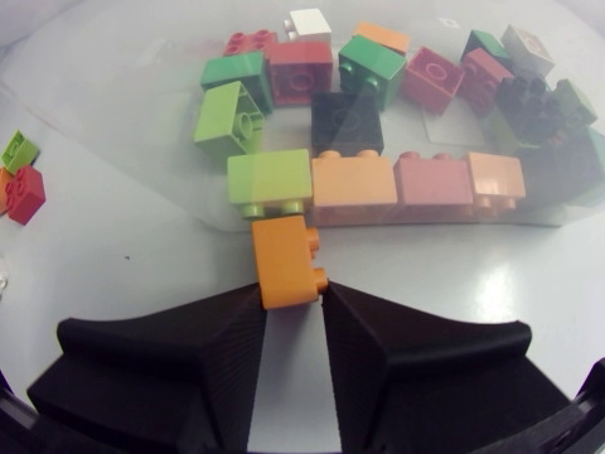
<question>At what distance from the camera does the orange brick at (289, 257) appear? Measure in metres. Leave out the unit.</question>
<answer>0.099</answer>
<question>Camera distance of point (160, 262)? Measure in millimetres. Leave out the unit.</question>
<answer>131</answer>
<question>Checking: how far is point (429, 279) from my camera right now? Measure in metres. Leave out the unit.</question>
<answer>0.125</answer>
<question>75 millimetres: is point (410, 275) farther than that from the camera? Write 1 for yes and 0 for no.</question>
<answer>1</answer>
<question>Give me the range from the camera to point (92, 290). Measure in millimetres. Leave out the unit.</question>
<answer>127</answer>
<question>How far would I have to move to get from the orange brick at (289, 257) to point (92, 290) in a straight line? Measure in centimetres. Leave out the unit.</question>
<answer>11.9</answer>
